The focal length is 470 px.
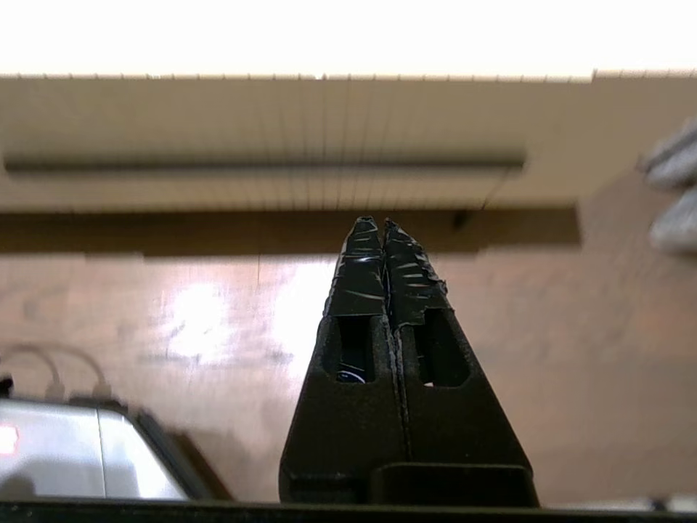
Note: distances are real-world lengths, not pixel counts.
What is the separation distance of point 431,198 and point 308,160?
0.671ft

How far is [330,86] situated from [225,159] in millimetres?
174

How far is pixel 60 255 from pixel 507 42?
2.398ft

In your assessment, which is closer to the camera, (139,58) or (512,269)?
(139,58)

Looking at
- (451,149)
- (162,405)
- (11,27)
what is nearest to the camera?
(11,27)

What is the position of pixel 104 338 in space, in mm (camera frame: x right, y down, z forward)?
(-385, 121, 731)

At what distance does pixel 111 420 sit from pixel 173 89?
328 millimetres

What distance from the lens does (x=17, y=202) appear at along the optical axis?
63.0 cm

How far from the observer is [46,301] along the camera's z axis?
74.3 cm

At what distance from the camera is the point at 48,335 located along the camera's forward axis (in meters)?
0.73

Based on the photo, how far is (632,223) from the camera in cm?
81.5

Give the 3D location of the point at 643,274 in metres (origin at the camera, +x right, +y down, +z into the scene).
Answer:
(0.494, 0.021, 0.796)

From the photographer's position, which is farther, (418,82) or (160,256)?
(160,256)

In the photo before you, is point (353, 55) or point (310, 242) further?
point (310, 242)

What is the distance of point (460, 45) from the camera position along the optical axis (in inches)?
15.39

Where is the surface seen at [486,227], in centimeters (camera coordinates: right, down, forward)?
(23.3, -5.7, 80.1)

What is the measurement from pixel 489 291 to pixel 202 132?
51.6 centimetres

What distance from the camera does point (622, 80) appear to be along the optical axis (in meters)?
0.41

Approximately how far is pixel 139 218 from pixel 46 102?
38.1 cm

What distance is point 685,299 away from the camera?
0.79 m

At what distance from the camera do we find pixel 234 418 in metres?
0.71

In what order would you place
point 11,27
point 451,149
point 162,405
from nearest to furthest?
point 11,27
point 451,149
point 162,405

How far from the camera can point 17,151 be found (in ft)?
1.63
